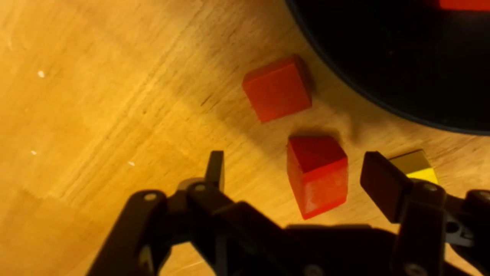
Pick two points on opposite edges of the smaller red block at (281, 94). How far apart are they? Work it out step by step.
Actual size ≈ 3.1 cm
Edge pixels: (270, 63), (289, 114)
Size in the image = √((289 - 270)² + (114 - 63)²) = 54 px
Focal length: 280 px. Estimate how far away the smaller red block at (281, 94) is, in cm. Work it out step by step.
Distance from the camera = focal length × actual size / size in the image = 280 × 3.1 / 54 = 16.1 cm
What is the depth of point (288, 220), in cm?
24.3
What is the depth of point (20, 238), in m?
0.332
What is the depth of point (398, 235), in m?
0.081
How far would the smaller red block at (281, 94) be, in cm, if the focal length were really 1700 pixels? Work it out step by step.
Distance from the camera = focal length × actual size / size in the image = 1700 × 3.1 / 54 = 97.6 cm
